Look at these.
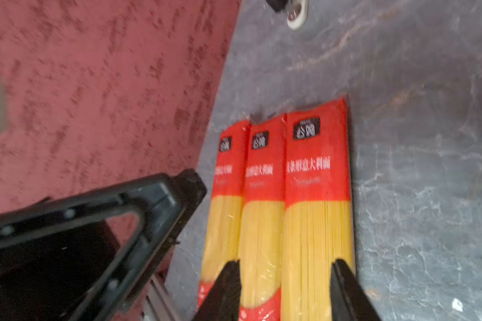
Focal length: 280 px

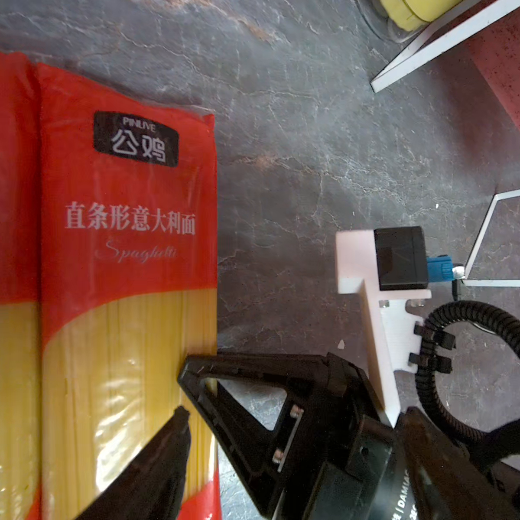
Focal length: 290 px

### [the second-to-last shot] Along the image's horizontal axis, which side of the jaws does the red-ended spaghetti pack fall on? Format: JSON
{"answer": "right"}

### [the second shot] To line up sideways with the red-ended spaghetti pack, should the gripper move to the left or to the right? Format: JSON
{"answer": "left"}

